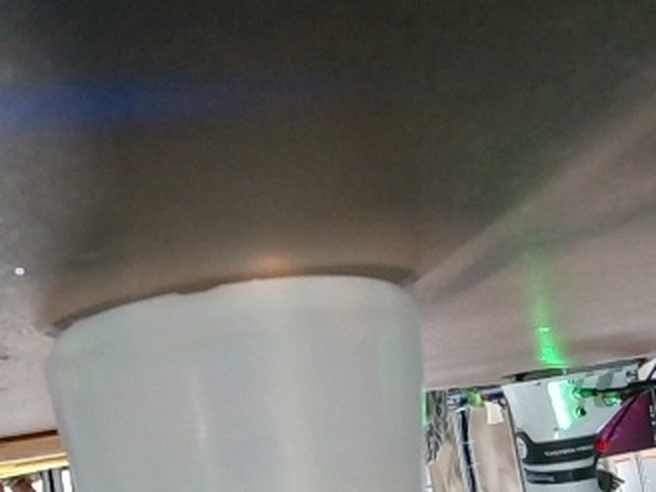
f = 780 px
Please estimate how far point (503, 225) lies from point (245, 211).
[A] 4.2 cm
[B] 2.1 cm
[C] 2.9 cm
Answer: [A]
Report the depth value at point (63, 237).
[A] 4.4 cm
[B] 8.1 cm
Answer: [B]
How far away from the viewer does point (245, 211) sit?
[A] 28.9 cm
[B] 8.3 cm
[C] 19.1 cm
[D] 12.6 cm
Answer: [B]
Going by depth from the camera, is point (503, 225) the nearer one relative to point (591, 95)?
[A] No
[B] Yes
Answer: [A]
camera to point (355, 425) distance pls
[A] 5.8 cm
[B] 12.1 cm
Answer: [B]
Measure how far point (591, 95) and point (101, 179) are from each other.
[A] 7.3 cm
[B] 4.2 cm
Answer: [B]
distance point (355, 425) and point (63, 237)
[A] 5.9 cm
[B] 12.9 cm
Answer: [A]
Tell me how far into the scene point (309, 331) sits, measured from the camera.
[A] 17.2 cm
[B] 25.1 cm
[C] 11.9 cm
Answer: [C]
